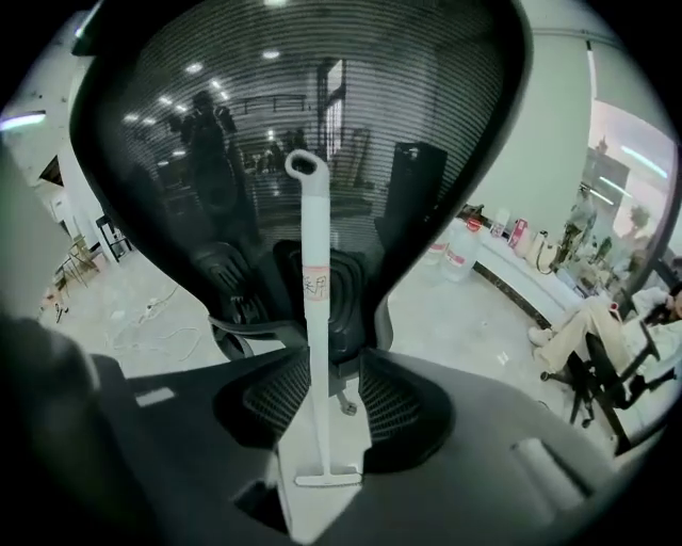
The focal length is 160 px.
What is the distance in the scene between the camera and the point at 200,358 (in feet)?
2.34

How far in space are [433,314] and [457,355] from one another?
1.099 feet

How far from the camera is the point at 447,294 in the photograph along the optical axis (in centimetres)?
118.4

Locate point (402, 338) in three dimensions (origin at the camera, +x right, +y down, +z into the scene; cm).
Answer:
(40.0, 42.7, 91.2)

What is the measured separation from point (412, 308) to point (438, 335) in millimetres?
257

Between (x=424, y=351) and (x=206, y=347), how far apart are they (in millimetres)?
1339

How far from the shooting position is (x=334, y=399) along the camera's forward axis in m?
0.65

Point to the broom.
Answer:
[314,287]

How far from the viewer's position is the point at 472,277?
1.36 metres

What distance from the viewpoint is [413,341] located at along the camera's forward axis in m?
0.89

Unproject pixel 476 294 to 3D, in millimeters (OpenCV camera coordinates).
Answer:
(1266, 231, 1187)

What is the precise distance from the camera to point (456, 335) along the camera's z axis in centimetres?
90.6

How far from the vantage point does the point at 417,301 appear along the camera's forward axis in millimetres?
1142

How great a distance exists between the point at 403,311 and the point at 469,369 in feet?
1.87

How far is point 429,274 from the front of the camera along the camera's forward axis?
4.515 feet
